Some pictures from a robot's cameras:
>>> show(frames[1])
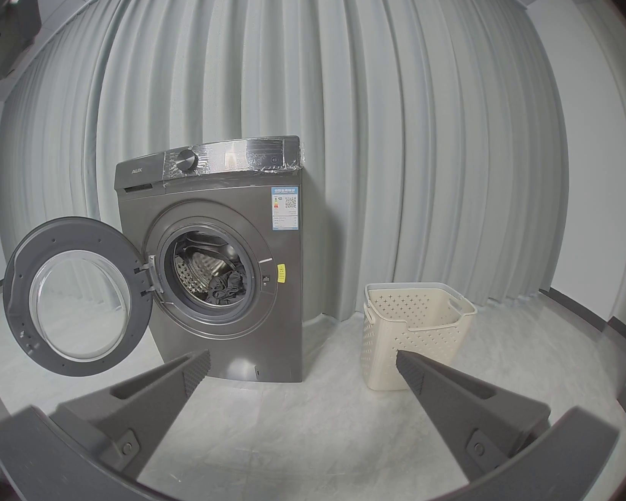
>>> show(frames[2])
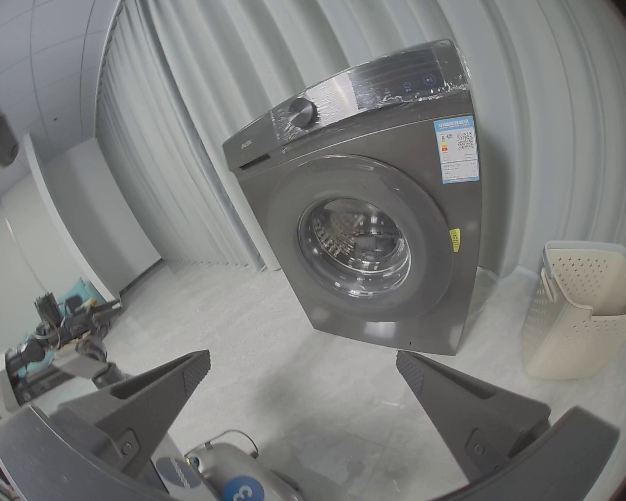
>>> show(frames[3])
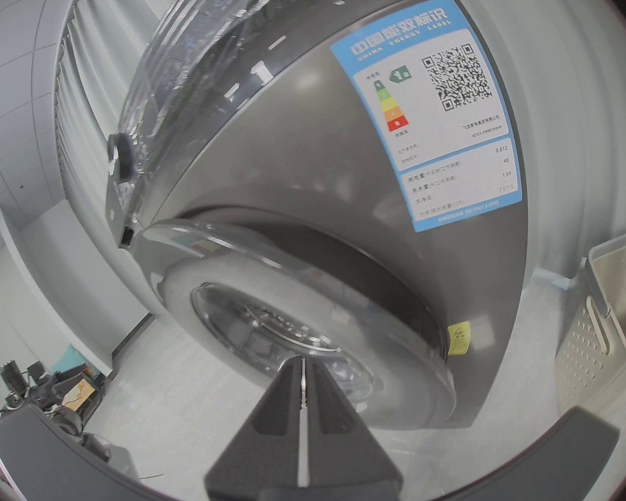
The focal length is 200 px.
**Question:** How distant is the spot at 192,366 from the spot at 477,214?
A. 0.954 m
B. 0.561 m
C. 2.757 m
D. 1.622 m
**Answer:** D

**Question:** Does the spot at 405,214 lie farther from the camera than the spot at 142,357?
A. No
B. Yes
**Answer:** A

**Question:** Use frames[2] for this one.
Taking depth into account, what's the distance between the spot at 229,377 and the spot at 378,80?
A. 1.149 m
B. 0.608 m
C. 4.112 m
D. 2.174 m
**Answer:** A

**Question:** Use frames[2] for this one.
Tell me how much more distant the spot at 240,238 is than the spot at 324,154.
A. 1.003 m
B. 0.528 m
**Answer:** A

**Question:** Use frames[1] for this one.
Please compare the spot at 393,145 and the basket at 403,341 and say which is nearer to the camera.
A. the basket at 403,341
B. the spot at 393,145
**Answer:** A

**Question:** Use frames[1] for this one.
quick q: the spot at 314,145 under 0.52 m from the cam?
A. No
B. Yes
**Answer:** A

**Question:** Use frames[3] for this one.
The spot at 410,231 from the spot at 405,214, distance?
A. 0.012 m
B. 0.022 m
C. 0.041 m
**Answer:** A

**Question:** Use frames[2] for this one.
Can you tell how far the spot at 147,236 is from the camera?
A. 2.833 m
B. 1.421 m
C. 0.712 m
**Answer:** A

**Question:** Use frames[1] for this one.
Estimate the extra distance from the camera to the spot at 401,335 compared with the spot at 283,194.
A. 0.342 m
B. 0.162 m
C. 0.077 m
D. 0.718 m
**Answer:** C

